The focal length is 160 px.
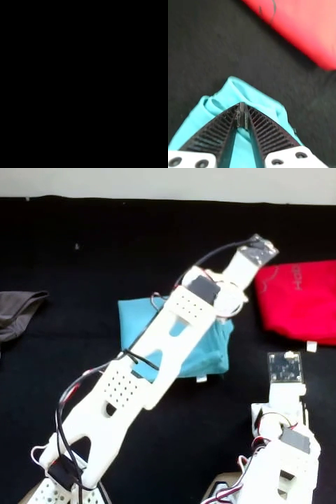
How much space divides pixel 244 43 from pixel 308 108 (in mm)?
86

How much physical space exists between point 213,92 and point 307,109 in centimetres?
8.8

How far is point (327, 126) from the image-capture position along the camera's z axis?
5.49 inches

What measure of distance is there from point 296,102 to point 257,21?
84 mm

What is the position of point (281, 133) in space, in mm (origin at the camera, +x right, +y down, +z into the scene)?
(17, 29, 93)

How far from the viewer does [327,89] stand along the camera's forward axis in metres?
0.142

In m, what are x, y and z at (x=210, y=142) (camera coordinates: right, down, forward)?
(-0.022, 0.031, 0.087)

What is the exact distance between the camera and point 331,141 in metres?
0.139

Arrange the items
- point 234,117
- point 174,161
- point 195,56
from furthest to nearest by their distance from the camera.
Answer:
point 195,56
point 234,117
point 174,161

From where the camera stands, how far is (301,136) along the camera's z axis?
0.464ft

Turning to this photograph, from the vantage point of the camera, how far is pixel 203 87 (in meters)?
0.154

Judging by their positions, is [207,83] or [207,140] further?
[207,83]

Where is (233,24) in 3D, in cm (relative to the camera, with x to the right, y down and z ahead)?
(-1.8, -5.8, 15.4)

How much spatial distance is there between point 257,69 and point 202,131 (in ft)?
0.251

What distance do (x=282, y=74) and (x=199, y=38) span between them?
8.8 centimetres

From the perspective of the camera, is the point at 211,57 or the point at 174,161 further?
the point at 211,57

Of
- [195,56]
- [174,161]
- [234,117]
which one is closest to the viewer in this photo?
[174,161]

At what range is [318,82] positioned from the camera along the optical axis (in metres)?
0.143

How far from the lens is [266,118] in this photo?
10.8 cm

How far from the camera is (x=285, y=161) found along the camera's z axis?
0.072 metres

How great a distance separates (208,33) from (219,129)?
0.330 ft

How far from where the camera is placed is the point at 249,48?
0.152 metres

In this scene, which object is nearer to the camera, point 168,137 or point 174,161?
point 174,161
